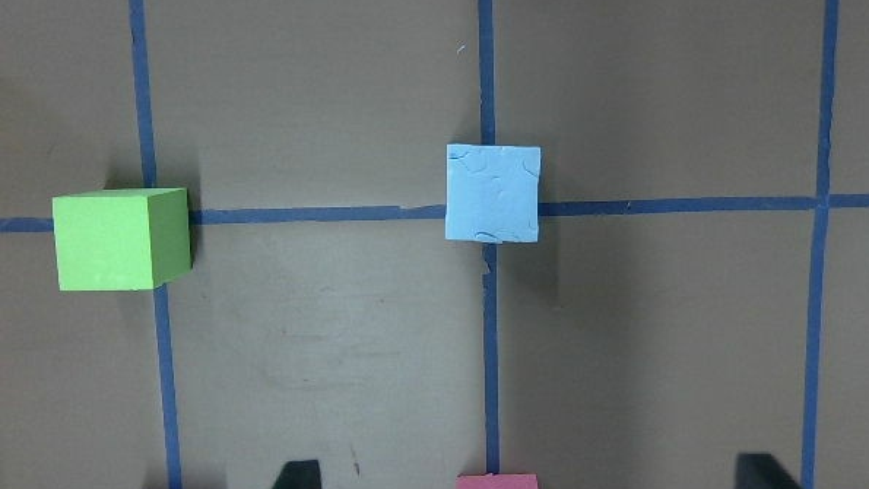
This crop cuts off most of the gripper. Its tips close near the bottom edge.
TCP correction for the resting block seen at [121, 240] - 24 cm to the left, 2 cm up
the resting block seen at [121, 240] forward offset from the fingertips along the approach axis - 27 cm
